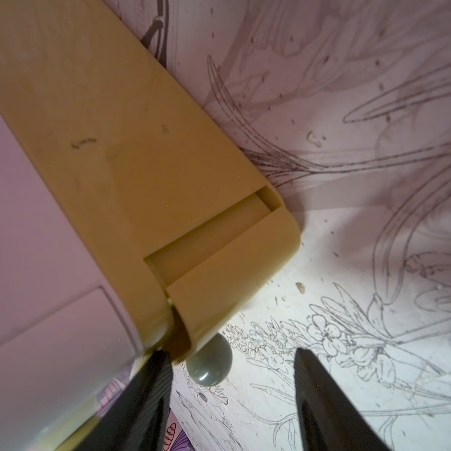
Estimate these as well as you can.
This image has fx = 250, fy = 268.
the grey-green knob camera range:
5.9 inches
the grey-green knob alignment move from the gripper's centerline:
Left by 0.6 inches, then down by 2.2 inches
